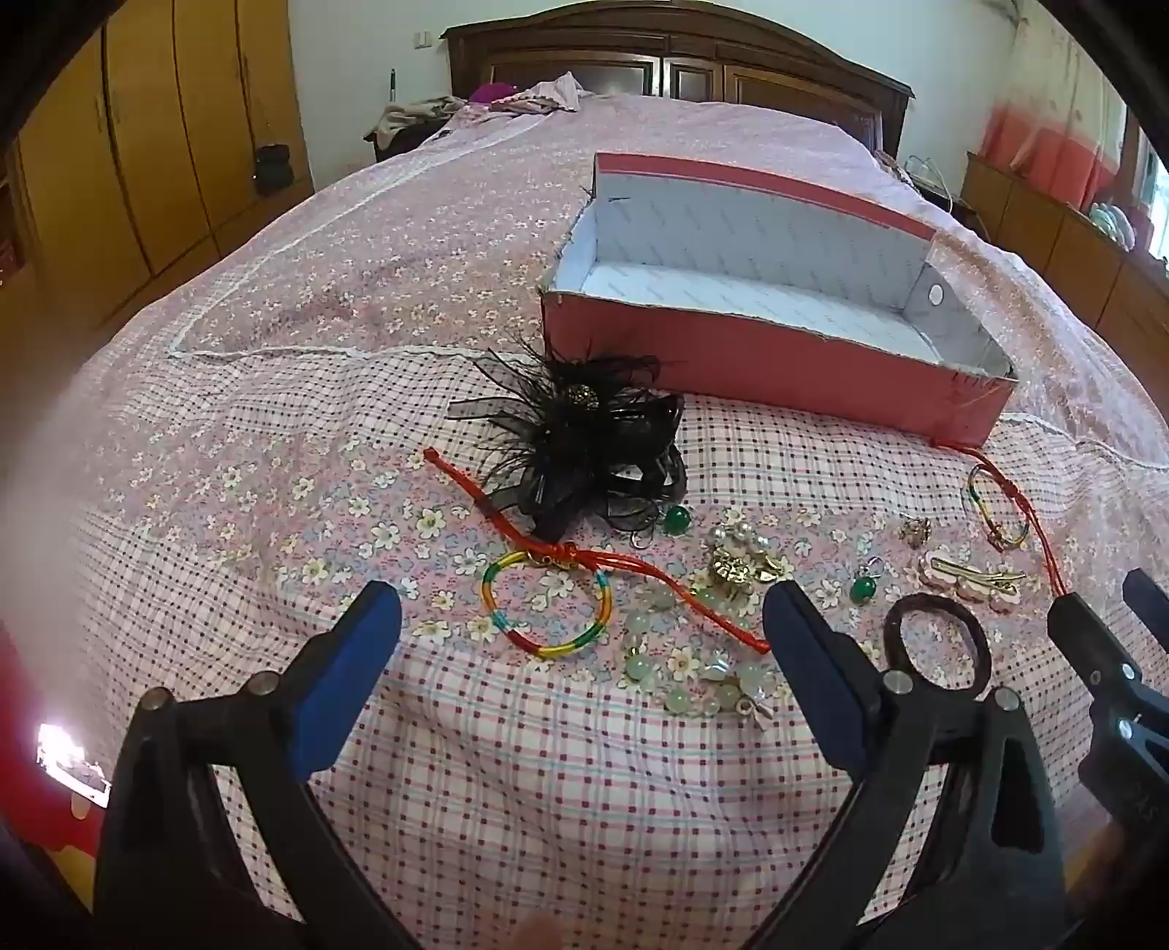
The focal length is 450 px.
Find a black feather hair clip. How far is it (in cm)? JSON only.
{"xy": [585, 439], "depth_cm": 15.8}
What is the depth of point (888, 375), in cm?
17.3
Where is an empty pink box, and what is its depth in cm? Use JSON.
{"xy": [768, 359], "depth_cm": 18.4}
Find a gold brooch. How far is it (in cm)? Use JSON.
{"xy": [735, 567], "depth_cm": 14.9}
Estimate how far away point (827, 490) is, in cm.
17.2
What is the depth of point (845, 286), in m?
0.295
